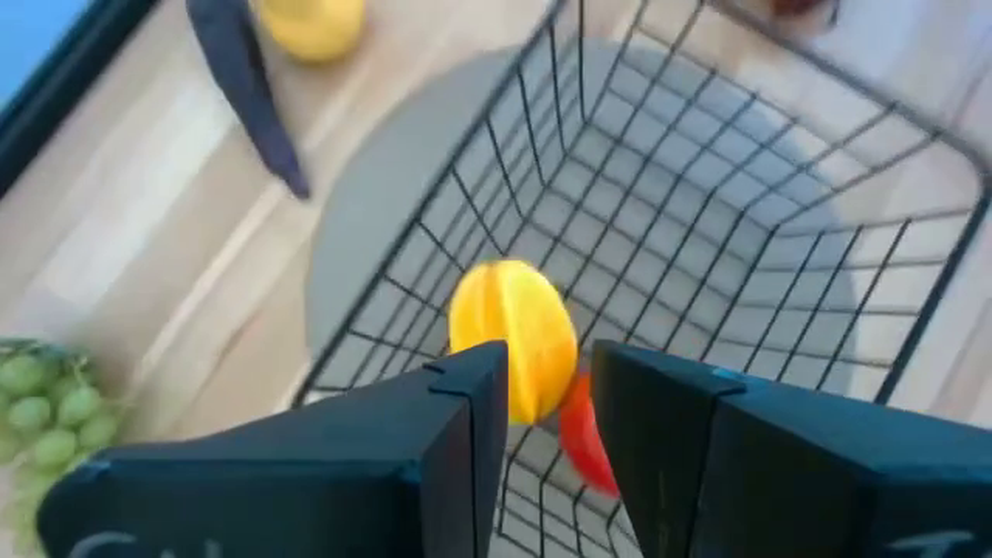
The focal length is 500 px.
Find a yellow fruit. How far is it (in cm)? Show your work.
Pixel: (507, 307)
Edge pixels: (467, 275), (564, 393)
Apparent span = √((564 - 467)² + (393 - 275)²) = 153 px
Physical span ≈ 9.1 cm
Depth = focal length · physical span / apparent span = 500 · 9.1 / 153 = 29.7 cm
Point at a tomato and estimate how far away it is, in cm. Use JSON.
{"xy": [580, 433], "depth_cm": 28.1}
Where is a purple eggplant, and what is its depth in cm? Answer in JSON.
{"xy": [233, 30], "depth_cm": 33.5}
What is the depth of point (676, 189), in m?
0.366
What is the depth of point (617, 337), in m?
0.351
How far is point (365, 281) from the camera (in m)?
0.349
